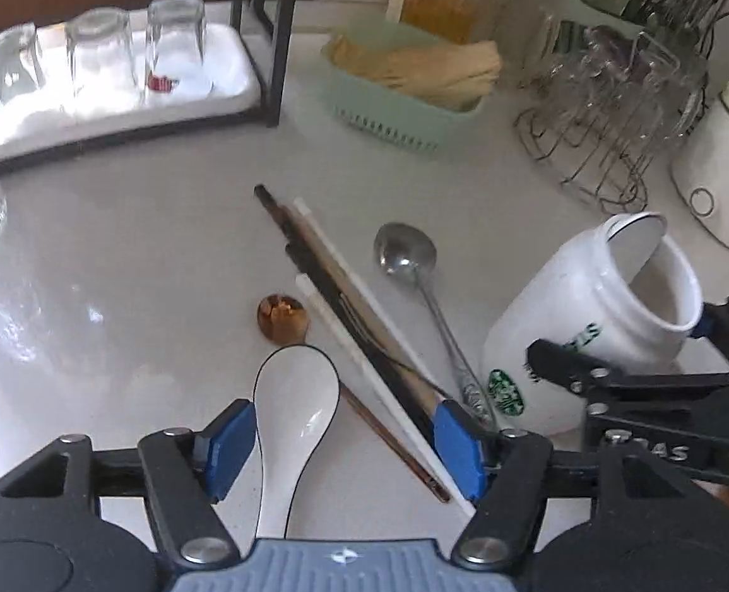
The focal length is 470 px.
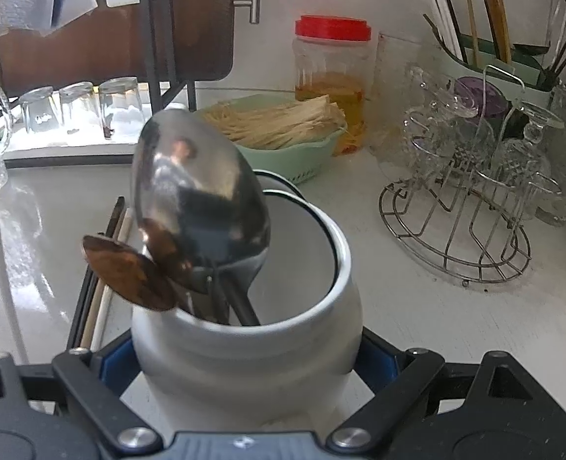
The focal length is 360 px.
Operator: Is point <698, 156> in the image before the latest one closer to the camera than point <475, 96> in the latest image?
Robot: No.
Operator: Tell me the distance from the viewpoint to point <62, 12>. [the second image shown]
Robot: 29.9 cm.
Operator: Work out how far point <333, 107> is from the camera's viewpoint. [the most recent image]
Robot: 32.8 cm.
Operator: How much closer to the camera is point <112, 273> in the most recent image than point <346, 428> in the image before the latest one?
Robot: 17.2 cm.
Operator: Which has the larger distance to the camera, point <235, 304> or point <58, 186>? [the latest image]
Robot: Point <58, 186>.
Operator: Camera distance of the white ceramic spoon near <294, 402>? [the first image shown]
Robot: 24.2 cm.
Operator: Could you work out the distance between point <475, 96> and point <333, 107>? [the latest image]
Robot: 13.6 cm.
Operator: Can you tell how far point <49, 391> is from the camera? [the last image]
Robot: 6.6 cm.
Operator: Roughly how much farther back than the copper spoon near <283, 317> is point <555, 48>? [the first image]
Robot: 14.6 cm.
